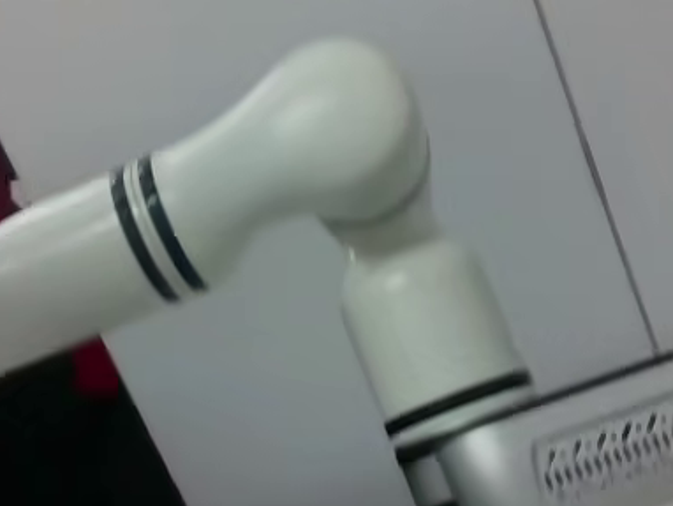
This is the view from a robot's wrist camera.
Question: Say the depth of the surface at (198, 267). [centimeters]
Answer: 41 cm.

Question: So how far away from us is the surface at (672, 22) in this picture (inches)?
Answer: 30 in.

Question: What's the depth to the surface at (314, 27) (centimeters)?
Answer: 77 cm.

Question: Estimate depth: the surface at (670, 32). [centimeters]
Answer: 77 cm.

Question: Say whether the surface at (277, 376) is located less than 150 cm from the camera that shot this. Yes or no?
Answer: Yes.

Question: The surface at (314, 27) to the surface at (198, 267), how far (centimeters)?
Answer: 39 cm.

